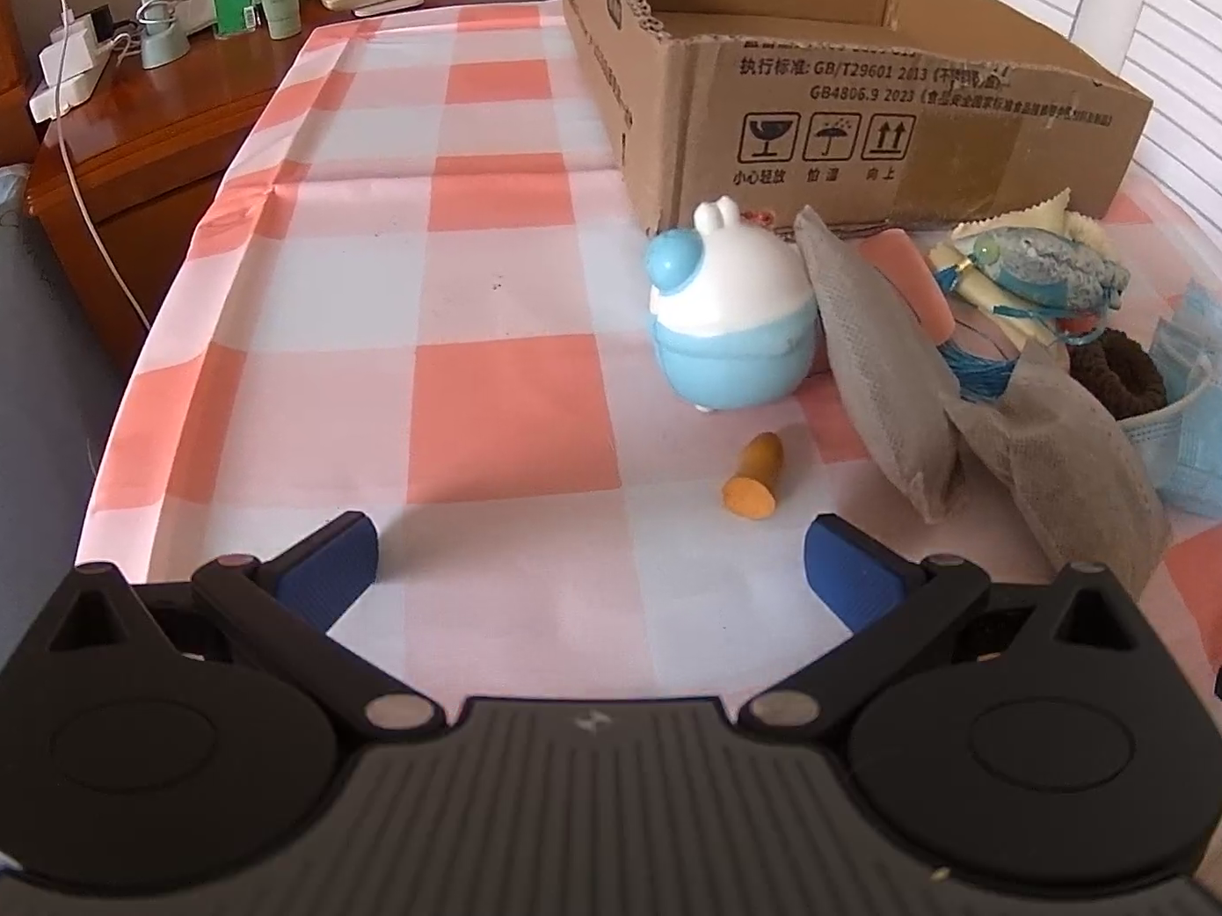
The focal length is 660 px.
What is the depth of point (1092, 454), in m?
0.137
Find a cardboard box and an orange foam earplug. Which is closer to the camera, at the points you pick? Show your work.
Cardboard box: at (777, 72), depth ≈ 18.2 cm
Orange foam earplug: at (748, 493), depth ≈ 15.4 cm
Depths: 15.4 < 18.2
Closer to the camera: orange foam earplug
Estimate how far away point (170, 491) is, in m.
0.147
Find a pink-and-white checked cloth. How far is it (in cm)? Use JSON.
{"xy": [402, 318], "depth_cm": 20.2}
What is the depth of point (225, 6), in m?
0.536
